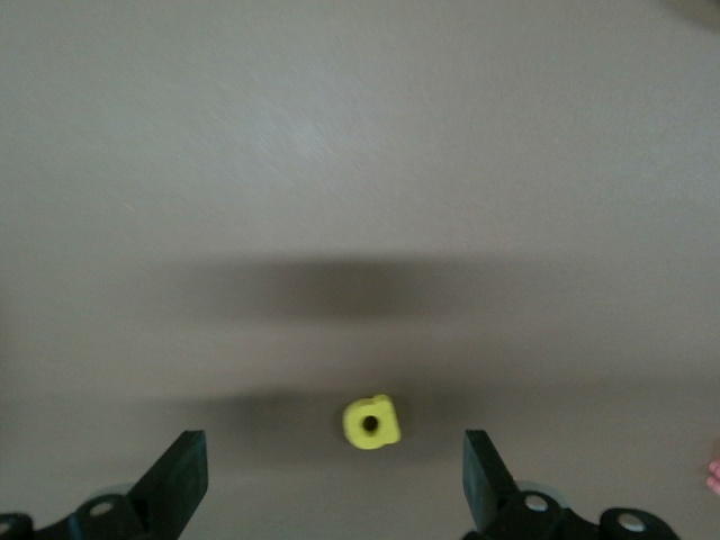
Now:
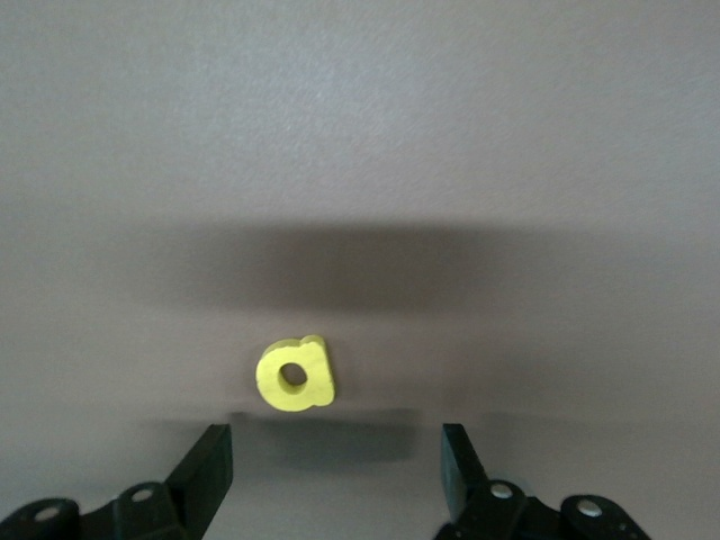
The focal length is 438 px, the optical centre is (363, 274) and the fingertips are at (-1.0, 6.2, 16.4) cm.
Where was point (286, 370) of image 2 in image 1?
[366, 421]
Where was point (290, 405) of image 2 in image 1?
[368, 445]
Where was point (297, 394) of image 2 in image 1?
[374, 437]
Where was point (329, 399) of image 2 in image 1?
[396, 438]
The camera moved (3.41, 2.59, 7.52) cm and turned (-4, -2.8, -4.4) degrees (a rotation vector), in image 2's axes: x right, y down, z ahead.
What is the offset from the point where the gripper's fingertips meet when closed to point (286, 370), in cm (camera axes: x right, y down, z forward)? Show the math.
Same point in image 1: (366, 421)
Lens distortion: small
Without the rotation = (366, 421) rotated by (4, 2.8, 4.4) degrees = (377, 388)
Shift in x = 377 − 286 = 91 px
Pixels from centre = 377 − 363 = 14 px
Depth = (focal length × move right − pixels from centre × move ahead) ÷ shift = (438 × 3.41 − 14 × 7.52) ÷ 91 = (1493.58 − 105.28) ÷ 91 = 1388.3 ÷ 91 = 15.3 cm
Right of the camera = (x − centre x) × depth ÷ focal length = (286 − 363) × 15.3 ÷ 438 = -2.7 cm
Down from the camera = (y − centre y) × depth ÷ focal length = (370 − 274) × 15.3 ÷ 438 = 3.4 cm
From the fingertips = (right, down, depth) − fingertips = (-2.7, 3.4, 15.3) − (-1.0, 6.2, 16.4) = (-1.7, -2.8, -1.1) cm
Between the fingers? no
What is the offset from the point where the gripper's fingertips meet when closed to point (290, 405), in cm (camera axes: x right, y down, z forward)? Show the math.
Same point in image 1: (368, 445)
Lens distortion: small
Without the rotation = (368, 445) rotated by (4, 2.8, 4.4) degrees = (377, 412)
Shift in x = 377 − 290 = 87 px
Pixels from centre = 377 − 363 = 14 px
Depth = (focal length × move right − pixels from centre × move ahead) ÷ shift = (438 × 3.41 − 14 × 7.52) ÷ 87 = (1493.58 − 105.28) ÷ 87 = 1388.3 ÷ 87 = 16.0 cm
Right of the camera = (x − centre x) × depth ÷ focal length = (290 − 363) × 16.0 ÷ 438 = -2.7 cm
Down from the camera = (y − centre y) × depth ÷ focal length = (405 − 274) × 16.0 ÷ 438 = 4.8 cm
From the fingertips = (right, down, depth) − fingertips = (-2.7, 4.8, 16.0) − (-1.0, 6.2, 16.4) = (-1.7, -1.4, -0.4) cm
Between the fingers? maybe
